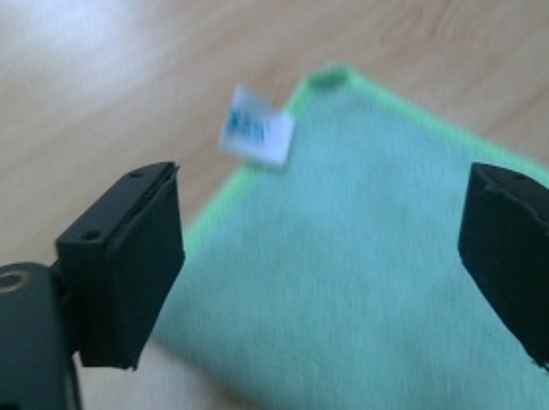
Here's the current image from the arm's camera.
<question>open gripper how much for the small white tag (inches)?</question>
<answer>1.1</answer>
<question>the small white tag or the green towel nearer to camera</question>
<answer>green towel</answer>
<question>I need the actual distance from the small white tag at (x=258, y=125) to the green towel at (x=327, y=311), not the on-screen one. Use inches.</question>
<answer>3.2</answer>
